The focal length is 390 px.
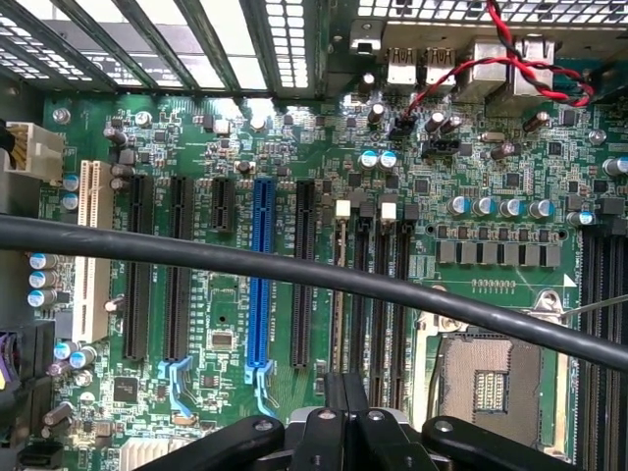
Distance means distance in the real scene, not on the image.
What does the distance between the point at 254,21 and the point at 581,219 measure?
0.565 ft

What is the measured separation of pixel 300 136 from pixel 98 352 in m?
0.150

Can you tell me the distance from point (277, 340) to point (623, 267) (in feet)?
0.581

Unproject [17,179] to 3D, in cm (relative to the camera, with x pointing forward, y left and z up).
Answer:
(18.5, 14.4, 3.0)

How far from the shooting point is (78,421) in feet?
0.633

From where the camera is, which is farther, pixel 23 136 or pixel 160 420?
pixel 160 420

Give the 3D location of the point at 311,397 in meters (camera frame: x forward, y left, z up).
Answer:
(0.193, 0.001, -0.079)

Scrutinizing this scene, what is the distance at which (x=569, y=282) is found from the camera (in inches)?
7.59

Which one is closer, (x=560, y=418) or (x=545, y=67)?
(x=545, y=67)

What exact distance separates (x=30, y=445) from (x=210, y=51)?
20.6 cm

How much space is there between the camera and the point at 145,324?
0.629ft

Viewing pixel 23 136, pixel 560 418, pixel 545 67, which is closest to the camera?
pixel 545 67

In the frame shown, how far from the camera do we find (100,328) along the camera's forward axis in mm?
186

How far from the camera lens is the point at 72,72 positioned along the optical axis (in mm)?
175

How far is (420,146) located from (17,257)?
0.677ft

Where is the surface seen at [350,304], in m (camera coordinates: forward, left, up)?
(0.193, -0.019, -0.032)

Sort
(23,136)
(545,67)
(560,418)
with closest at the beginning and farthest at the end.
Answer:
(545,67), (23,136), (560,418)

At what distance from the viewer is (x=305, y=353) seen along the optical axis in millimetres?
189

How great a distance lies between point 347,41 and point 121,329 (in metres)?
0.177

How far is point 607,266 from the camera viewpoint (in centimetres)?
19.0

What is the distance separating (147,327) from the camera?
19.3 centimetres

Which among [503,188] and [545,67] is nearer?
[545,67]

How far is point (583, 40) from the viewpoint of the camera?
165 mm
